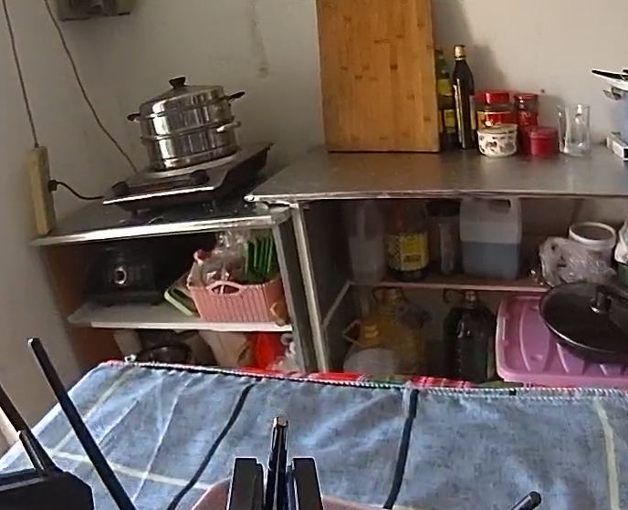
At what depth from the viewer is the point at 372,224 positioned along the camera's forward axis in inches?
56.67

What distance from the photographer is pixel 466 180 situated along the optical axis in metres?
1.12

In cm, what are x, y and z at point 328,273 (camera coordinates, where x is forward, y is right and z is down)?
(133.3, 3.3, 4.3)

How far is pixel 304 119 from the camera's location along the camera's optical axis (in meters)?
1.54

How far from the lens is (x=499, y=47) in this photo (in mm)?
1314

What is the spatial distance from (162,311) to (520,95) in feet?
3.50

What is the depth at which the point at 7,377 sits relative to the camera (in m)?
1.28

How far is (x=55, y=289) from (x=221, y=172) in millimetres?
597

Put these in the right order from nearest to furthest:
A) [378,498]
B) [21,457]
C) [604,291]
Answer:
1. [378,498]
2. [21,457]
3. [604,291]

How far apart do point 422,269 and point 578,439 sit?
1.08 metres

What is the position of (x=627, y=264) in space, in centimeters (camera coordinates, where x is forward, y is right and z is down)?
(123.8, 77.6, -0.2)

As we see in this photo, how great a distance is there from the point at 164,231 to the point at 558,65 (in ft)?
3.43

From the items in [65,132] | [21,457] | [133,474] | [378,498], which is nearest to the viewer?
[378,498]

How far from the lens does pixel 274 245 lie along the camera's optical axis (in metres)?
1.27

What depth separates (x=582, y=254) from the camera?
127.6 cm

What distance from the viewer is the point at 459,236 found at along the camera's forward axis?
1412 millimetres

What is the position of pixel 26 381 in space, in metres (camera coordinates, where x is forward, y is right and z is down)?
(1.337, -0.770, 0.324)

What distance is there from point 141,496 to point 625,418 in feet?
1.32

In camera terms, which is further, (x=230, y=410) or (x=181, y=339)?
(x=181, y=339)

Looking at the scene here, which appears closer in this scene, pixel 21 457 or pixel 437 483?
pixel 437 483

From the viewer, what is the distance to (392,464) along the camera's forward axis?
40.3 centimetres

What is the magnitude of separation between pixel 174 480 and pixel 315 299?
33.36 inches

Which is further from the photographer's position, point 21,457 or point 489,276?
point 489,276
